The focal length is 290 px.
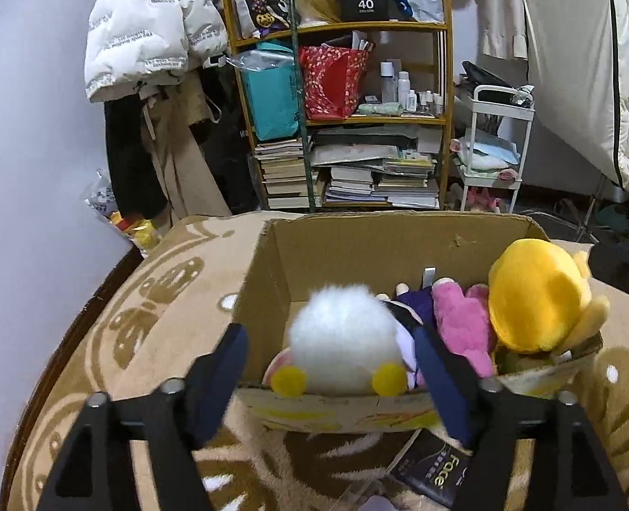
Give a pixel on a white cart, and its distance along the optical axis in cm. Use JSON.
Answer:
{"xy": [494, 145], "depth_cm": 73.1}

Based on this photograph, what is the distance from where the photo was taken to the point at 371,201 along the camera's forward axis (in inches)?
40.12

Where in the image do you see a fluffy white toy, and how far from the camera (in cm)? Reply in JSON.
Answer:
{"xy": [344, 344], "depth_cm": 12.6}

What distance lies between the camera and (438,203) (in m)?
0.964

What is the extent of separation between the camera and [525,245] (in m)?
0.150

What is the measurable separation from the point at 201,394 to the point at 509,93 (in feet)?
2.848

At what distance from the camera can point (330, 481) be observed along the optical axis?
17.2cm

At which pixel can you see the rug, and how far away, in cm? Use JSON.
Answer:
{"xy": [164, 293], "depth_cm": 36.3}

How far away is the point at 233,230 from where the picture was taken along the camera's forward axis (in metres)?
0.451

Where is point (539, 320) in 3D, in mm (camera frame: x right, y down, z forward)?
(129, 38, 125)

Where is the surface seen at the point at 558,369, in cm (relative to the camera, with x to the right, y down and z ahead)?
(14.1, 6.8, 11.1)

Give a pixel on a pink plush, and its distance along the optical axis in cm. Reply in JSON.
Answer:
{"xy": [461, 326], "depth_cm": 19.4}

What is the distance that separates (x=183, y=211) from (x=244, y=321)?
0.985 metres

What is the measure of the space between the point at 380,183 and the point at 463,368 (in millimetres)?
995

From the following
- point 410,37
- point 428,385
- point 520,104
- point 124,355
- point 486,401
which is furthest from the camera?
point 410,37

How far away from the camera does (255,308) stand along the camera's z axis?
19.8 cm

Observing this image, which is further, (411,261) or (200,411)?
(411,261)

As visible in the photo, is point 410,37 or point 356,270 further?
point 410,37

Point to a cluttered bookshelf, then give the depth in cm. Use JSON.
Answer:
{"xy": [359, 136], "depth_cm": 93.5}

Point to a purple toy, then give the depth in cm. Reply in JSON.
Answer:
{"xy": [414, 305], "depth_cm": 24.2}

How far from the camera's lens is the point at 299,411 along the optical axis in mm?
153

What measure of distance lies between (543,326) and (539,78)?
37.14 inches

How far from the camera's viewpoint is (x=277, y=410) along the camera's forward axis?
6.08 inches
